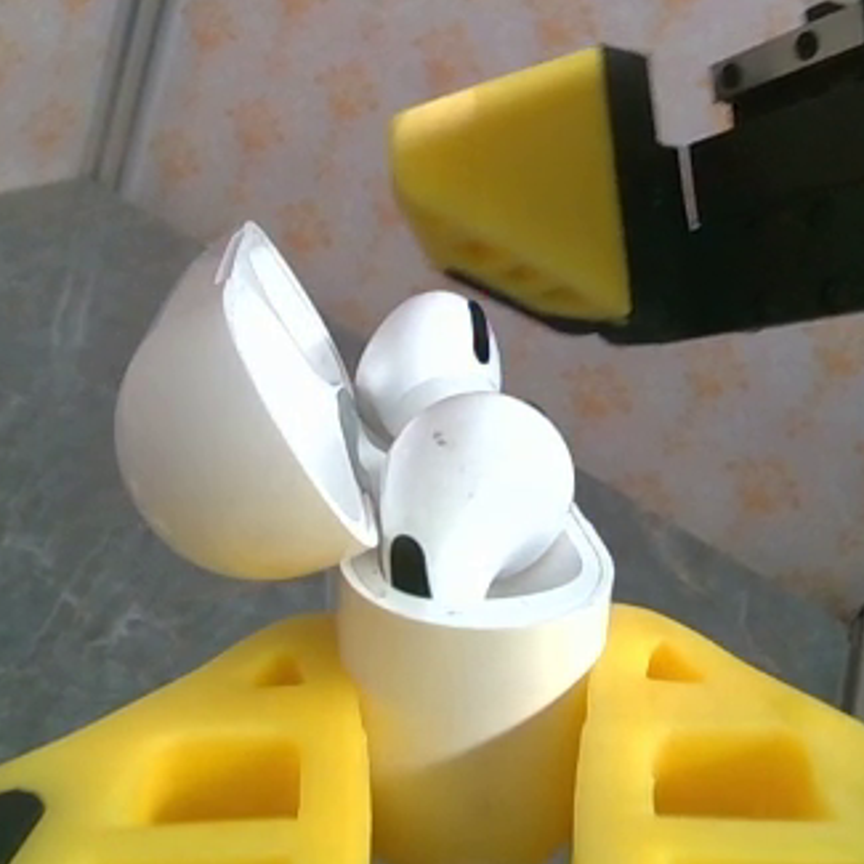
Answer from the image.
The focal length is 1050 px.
[request] Can you estimate how wide the white earbud at (477, 501) actually is? Answer in a sentence.
[reply] To grasp the white earbud at (477, 501), the gripper must open about 1.4 cm.
[request] What's the depth to the white earbud at (477, 501)? Answer in a sentence.
[reply] The white earbud at (477, 501) appears at a camera distance of 7.6 cm.
